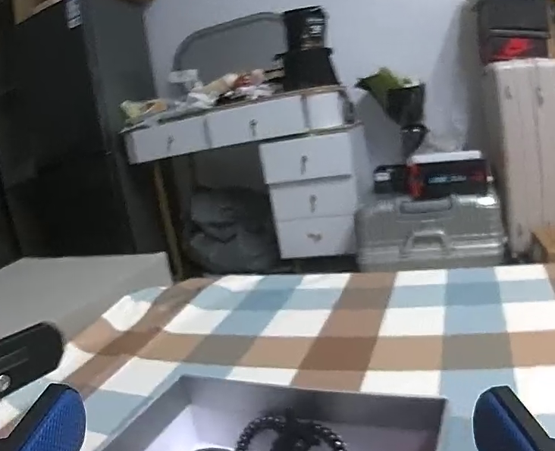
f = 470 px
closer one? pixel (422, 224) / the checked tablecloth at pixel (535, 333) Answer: The checked tablecloth at pixel (535, 333).
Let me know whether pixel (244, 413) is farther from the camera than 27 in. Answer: No.
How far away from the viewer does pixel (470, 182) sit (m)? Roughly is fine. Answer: 1.33 m.
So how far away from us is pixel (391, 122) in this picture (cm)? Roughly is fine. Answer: 195 cm.
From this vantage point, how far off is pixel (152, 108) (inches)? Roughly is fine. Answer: 81 in.
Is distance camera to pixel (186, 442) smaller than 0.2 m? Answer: No.
